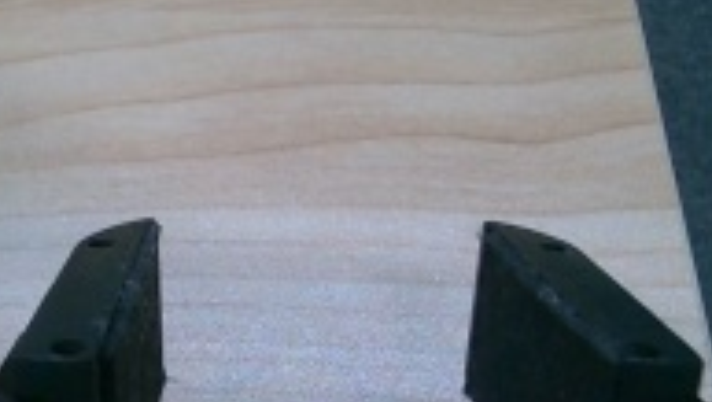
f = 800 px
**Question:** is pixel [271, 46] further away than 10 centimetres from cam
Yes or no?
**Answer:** yes

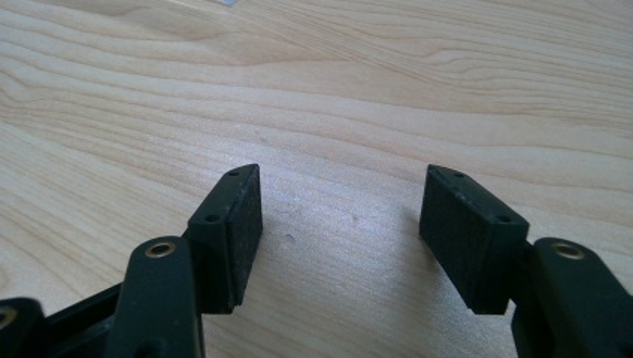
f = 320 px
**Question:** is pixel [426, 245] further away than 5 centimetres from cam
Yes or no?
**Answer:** yes

